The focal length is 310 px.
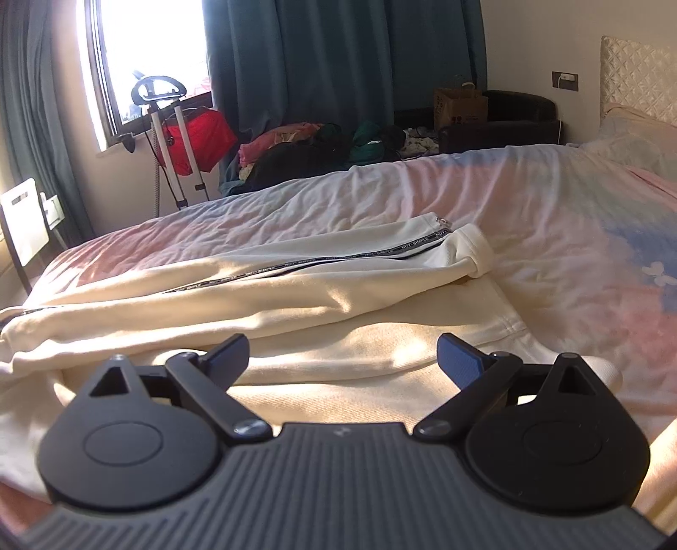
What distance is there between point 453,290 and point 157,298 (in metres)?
0.364

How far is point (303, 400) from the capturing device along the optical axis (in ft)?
0.819

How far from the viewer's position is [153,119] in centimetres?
93.7

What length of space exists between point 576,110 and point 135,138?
2.287 m

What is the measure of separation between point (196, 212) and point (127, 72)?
1.530 metres

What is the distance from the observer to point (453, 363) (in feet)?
0.373

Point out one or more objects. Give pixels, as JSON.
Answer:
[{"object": "window", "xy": [140, 64]}]

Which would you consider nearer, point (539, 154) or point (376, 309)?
point (376, 309)

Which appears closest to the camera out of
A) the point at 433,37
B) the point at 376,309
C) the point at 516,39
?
the point at 376,309

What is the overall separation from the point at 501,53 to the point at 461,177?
1.447 m

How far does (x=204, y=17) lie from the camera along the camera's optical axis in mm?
1106

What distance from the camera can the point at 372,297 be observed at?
329 mm

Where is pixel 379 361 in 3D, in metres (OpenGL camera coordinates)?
(0.033, -0.092, -0.281)

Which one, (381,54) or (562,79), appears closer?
(562,79)

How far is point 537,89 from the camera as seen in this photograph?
1.233m

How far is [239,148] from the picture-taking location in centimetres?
143.2

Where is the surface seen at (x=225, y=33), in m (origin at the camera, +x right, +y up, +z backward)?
(-0.592, 1.140, -1.180)

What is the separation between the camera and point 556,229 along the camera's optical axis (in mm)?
435
